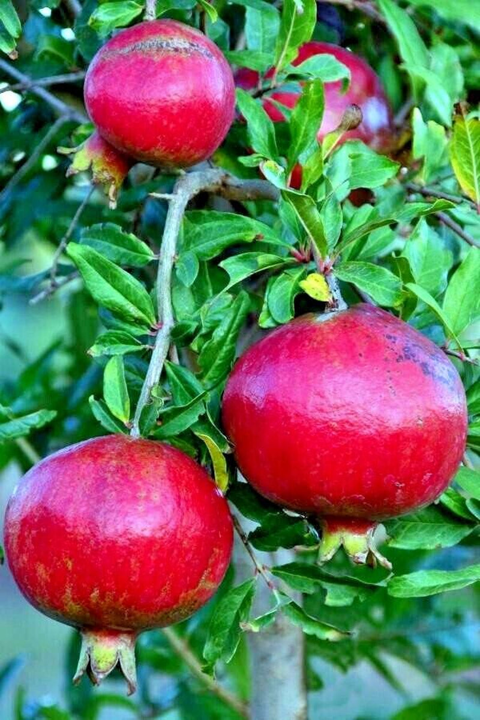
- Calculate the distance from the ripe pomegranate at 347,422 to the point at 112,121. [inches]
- 6.7 inches
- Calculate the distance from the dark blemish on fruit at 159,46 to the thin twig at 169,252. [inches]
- 3.4 inches
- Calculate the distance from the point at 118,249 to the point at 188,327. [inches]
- 3.1 inches
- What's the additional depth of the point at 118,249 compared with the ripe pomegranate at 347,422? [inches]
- 4.8 inches
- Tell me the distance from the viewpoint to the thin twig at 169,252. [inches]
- 26.1 inches
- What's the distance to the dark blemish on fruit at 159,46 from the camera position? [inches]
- 26.1 inches
